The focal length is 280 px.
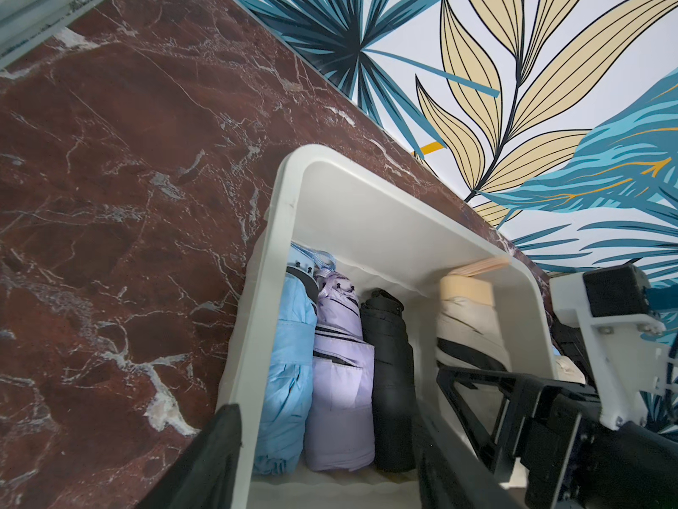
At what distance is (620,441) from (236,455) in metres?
0.210

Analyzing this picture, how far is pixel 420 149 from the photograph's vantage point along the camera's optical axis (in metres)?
0.555

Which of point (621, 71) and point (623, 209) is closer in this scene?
point (621, 71)

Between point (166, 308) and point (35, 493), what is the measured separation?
0.403 feet

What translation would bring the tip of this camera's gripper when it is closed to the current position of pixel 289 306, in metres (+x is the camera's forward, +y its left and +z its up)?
(0.134, 0.036, 0.010)

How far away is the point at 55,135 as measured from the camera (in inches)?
8.81

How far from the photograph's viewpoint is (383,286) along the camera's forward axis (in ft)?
1.149

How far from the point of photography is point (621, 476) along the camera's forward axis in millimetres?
161

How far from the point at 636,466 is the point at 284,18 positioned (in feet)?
1.869

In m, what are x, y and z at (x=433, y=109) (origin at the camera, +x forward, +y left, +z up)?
(0.491, -0.158, 0.230)

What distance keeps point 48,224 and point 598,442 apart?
0.393 m

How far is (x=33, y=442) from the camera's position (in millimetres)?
170

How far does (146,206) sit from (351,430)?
260 mm

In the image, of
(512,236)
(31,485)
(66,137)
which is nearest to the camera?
(31,485)

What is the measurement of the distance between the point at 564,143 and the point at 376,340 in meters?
0.466

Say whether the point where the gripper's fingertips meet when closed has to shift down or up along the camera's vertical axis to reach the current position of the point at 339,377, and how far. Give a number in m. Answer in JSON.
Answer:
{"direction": "down", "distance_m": 0.051}

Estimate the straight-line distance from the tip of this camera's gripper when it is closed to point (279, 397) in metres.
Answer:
0.127

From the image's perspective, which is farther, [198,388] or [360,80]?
[360,80]

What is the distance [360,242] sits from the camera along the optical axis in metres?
0.278

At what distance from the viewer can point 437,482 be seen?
0.255 feet

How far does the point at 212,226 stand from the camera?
0.277m

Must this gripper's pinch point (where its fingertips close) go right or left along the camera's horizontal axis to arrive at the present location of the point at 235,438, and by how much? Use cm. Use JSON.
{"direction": "left", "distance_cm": 2.8}

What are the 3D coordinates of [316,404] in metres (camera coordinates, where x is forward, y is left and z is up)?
(0.251, 0.021, -0.124)

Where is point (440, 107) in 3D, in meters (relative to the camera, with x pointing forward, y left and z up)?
(0.487, -0.169, 0.230)

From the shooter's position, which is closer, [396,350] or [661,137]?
[396,350]

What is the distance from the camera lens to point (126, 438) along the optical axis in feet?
0.641

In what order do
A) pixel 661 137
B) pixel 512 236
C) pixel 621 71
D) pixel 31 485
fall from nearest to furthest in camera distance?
pixel 31 485
pixel 621 71
pixel 661 137
pixel 512 236
